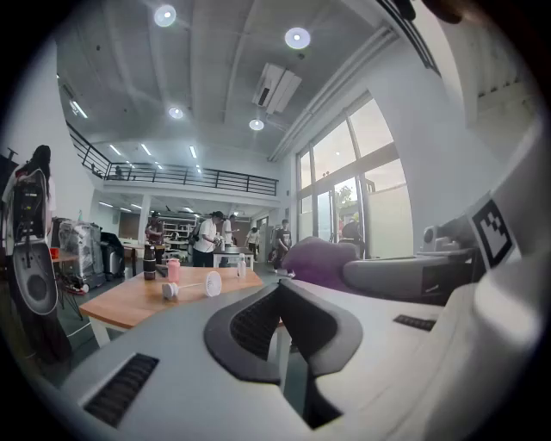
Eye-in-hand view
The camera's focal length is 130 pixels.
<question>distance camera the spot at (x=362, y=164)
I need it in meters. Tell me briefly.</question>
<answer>The spot at (x=362, y=164) sits about 2.43 m away.</answer>
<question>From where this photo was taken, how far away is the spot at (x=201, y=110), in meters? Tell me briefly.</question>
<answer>3.43 m or so.</answer>
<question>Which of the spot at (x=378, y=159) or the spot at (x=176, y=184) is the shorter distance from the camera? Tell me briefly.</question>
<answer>The spot at (x=378, y=159), by the look of it.</answer>
